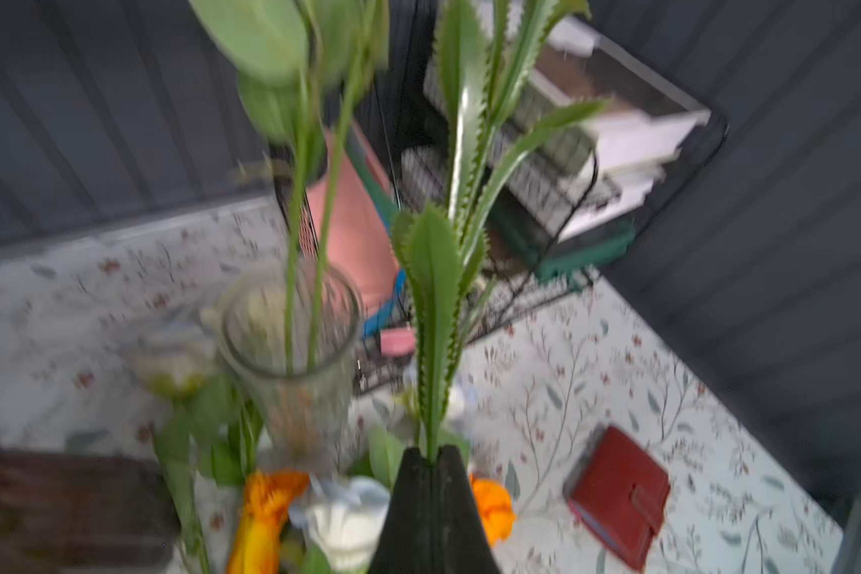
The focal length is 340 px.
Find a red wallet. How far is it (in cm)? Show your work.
Position in the image: (619, 495)
Endpoints: (601, 540), (647, 455)
Span in the image = sqrt((647 - 601)^2 + (540 - 455)^2) = 97 px
Real span ≈ 9.9 cm
Distance = focal length * real span / span in the image = 340 * 9.9 / 97 = 34.7 cm
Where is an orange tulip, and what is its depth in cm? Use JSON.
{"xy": [492, 497], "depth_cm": 28.7}
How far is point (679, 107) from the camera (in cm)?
34.0
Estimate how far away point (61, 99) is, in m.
0.329
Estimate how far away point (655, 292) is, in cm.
51.8
